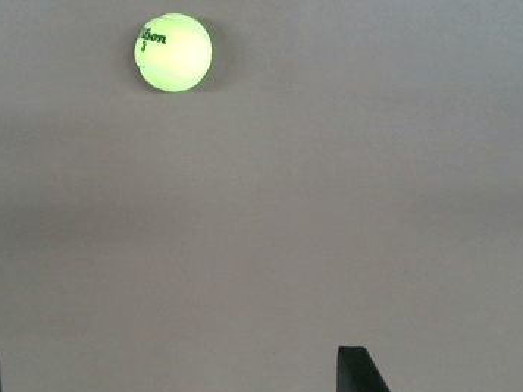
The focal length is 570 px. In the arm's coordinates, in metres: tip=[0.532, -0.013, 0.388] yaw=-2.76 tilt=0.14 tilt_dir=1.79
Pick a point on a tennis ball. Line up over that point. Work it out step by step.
Tennis ball: at (172, 53)
Going straight down, the gripper lands at: (207, 119)
Error right in the image ≈ -0.027 m
Error up in the image ≈ 0.068 m
Image right, in the arm's axes = (cos(yaw), sin(yaw)) = (cos(-2.76), sin(-2.76)) = (-0.928, -0.372)
Image up, in the arm's axes = (-sin(yaw), cos(yaw)) = (0.372, -0.928)
Move = error right × image right + error up × image up = -0.027 × (-0.928, -0.372) + 0.068 × (0.372, -0.928) = (0.050, -0.053) m
Target = tip + move = (0.532, -0.013) + (0.050, -0.053) = (0.582, -0.066) m
Distance to move = √(0.050² + (-0.053)²) = 0.073 m
Lined up already (within 0.02 m)? 0.073 ≥ 0.02, so no
